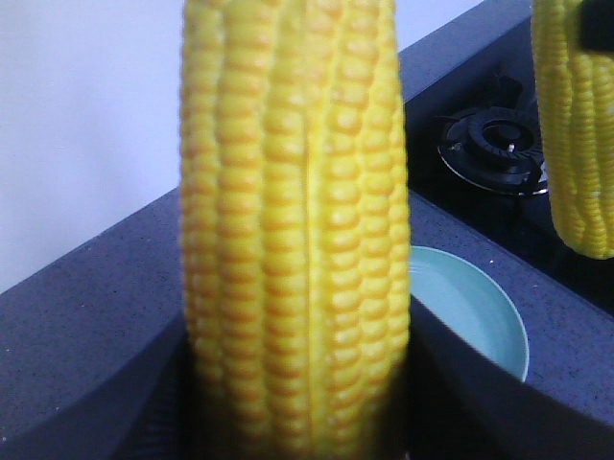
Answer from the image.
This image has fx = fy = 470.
What distance is pixel (350, 65) from the camera at? A rough figure will do.

86 mm

Estimate the distance that separates the burner near (494, 144) and the green plate near (475, 310). A rough figure will do.

239 mm

Checking: how far is the burner near (494, 144) from my camera right now? A rough figure will do.

593 mm

Which is nearer to the camera, would you say: pixel (522, 367) or pixel (253, 20)?

pixel (253, 20)

Would you say the green plate near (475, 310) is behind pixel (483, 426), depth-wise, from the camera's view? (Y/N)

Y

Which object lies further away from the lens, pixel (328, 364) or pixel (444, 159)?

pixel (444, 159)

